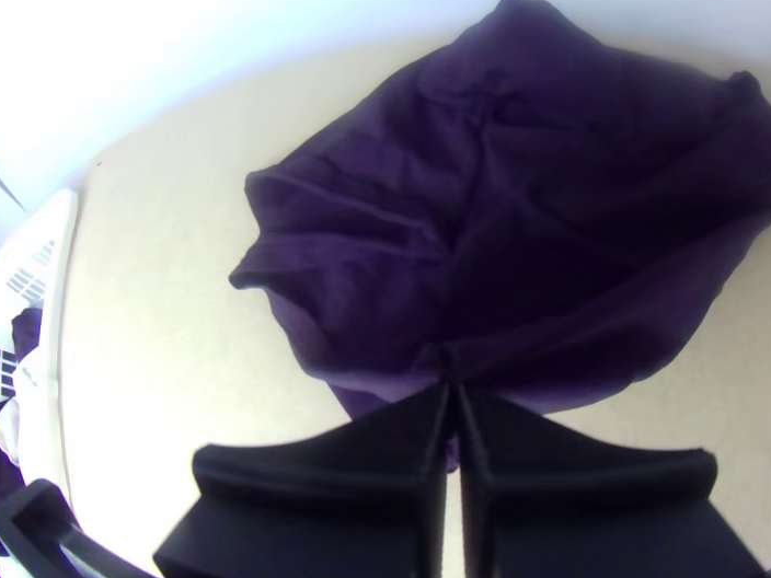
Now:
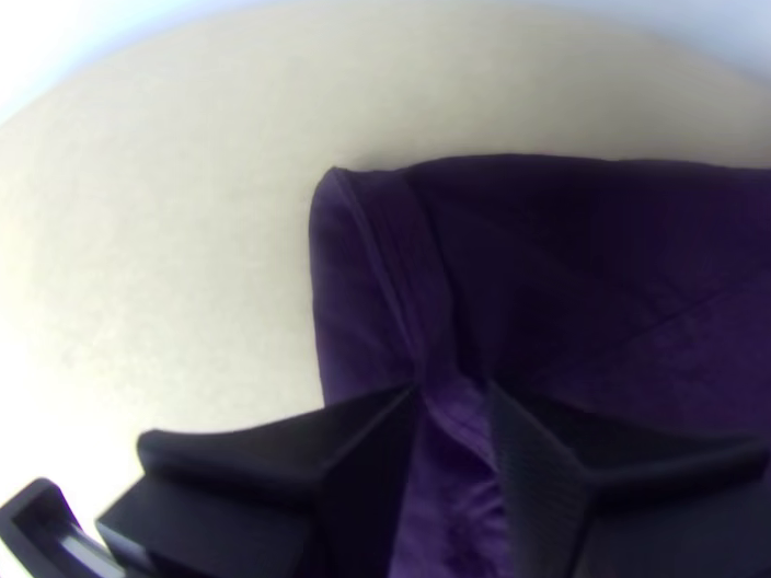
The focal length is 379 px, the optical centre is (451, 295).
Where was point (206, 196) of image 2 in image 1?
[276, 154]
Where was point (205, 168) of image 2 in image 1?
[274, 143]
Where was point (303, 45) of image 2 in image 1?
[320, 84]
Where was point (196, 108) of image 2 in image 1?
[265, 119]
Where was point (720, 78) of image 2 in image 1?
[620, 47]
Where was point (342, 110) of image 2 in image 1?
[342, 110]
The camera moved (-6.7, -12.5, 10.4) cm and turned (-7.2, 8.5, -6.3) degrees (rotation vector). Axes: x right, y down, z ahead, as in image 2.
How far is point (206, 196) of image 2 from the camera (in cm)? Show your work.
Match in image 1: (276, 154)
Lens distortion: too large to triangulate
Depth by eye ≈ 12.6 cm
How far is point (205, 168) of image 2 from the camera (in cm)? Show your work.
Match in image 1: (274, 143)
Lens distortion: too large to triangulate
Depth by eye ≈ 12.9 cm
